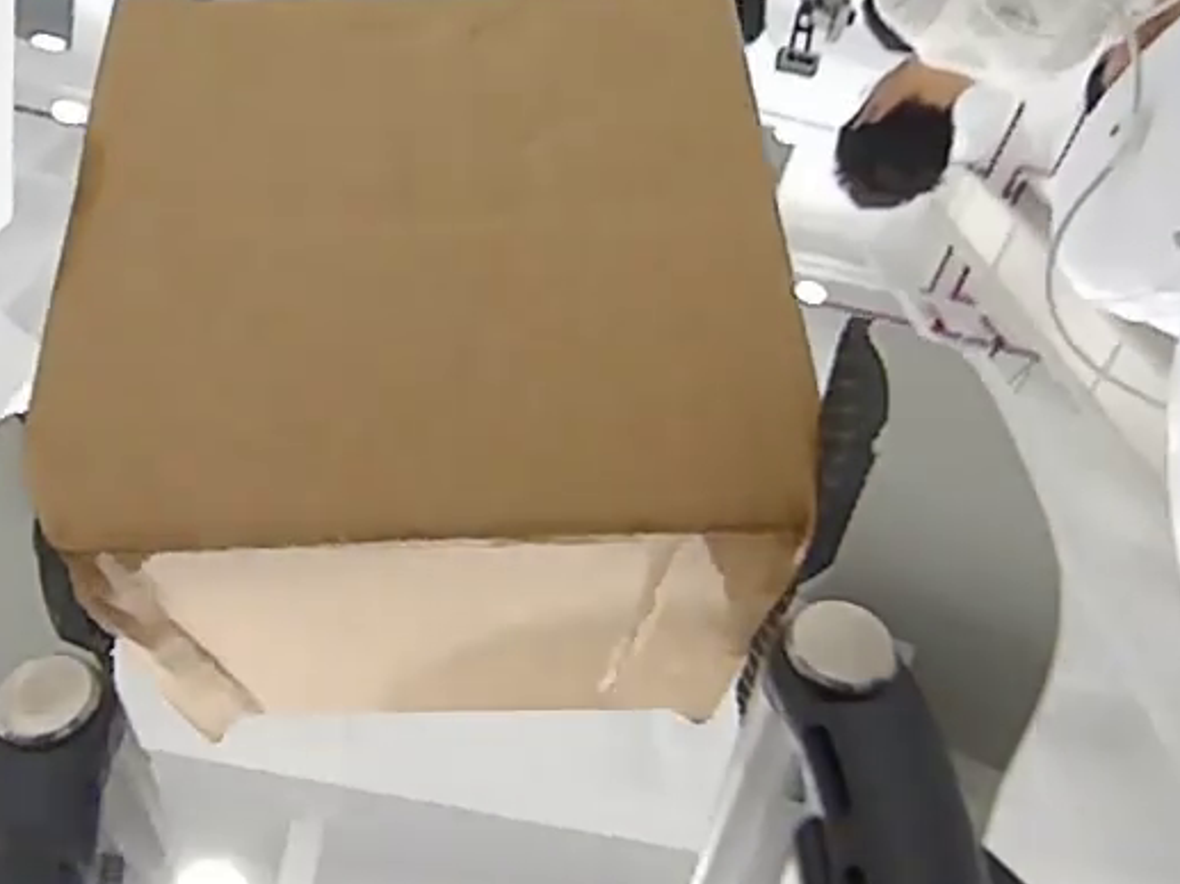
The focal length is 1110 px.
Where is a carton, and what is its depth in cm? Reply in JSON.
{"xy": [425, 256], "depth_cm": 11.0}
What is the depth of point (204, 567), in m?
0.102
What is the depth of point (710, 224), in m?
0.111
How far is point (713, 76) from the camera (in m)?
0.120
